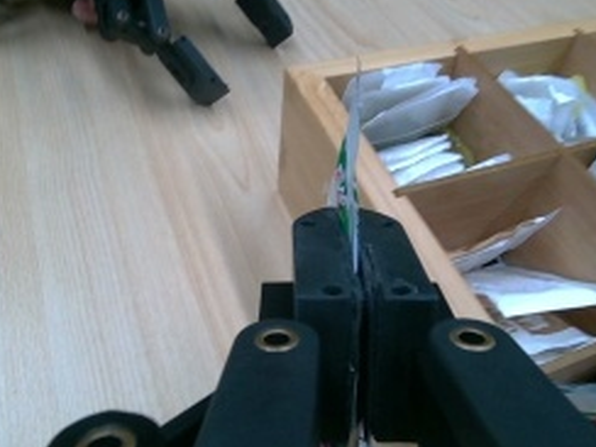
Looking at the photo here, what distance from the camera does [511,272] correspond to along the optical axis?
220 mm

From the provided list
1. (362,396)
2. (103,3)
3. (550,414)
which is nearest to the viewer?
(550,414)

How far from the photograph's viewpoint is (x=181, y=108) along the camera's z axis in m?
0.313

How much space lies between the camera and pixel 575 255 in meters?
0.200

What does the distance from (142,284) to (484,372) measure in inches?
7.61

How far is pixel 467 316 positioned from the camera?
14.8 centimetres

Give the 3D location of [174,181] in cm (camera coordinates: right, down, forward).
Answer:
(-6.4, -2.1, 27.5)

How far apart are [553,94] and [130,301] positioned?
209 millimetres

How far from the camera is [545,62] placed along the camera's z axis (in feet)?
0.856

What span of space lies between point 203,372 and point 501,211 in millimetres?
135

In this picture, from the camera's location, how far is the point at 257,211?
0.871ft

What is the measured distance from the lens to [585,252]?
0.195 metres

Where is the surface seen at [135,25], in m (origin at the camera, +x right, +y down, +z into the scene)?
(-0.086, -0.105, 0.280)

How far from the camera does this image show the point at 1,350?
21.0cm

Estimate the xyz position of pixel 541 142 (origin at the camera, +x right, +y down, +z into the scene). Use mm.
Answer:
(94, -31, 204)

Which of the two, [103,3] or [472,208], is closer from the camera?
[472,208]

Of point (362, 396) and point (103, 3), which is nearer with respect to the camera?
point (362, 396)

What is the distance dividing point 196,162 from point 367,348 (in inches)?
8.64

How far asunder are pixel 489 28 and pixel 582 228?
0.256 metres

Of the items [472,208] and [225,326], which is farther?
[225,326]

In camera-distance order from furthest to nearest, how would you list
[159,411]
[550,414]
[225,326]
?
[225,326] → [159,411] → [550,414]

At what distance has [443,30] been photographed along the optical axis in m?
0.391

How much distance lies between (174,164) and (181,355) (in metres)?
0.110
